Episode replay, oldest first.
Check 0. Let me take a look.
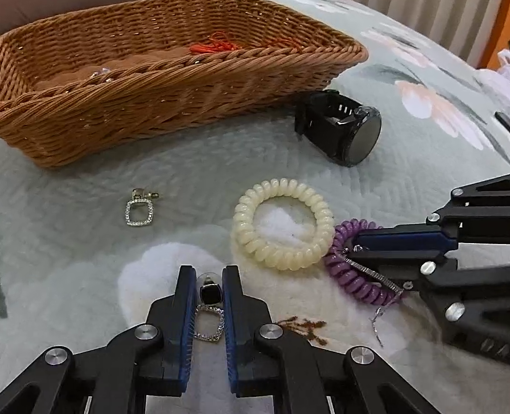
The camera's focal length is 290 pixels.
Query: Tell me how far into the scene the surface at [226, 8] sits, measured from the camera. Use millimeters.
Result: Looks like 277 mm.
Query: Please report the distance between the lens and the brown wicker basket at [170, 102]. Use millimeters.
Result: I'd say 155 mm.
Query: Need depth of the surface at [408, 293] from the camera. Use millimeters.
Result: 141 mm.
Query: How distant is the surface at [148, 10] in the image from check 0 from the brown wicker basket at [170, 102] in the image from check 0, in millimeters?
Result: About 166 mm apart.
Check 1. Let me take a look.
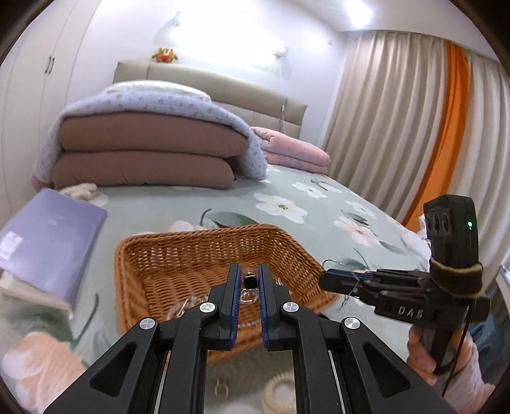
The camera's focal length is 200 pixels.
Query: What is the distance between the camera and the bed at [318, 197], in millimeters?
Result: I'd say 905 mm.
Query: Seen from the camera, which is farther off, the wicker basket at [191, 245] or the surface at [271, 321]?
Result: The wicker basket at [191, 245] is farther.
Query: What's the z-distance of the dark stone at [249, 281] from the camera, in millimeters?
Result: Somewhere near 121 mm.
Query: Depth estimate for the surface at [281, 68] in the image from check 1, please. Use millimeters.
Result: 1609 mm or so.
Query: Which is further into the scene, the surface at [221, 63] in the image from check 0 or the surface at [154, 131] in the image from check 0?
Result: Farther: the surface at [154, 131] in the image from check 0
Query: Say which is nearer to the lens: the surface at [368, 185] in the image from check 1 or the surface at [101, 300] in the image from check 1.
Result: That's the surface at [101, 300] in the image from check 1.
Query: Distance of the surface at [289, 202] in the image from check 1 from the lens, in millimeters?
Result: Approximately 717 mm.
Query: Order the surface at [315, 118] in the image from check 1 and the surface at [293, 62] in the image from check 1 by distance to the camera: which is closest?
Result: The surface at [293, 62] in the image from check 1 sits closer.
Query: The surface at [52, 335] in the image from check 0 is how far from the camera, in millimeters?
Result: The depth is 92 mm.
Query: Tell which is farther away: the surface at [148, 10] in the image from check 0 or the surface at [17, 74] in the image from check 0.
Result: The surface at [148, 10] in the image from check 0, it's more distant.
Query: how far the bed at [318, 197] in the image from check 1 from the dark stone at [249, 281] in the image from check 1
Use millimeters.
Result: The distance is about 861 mm.
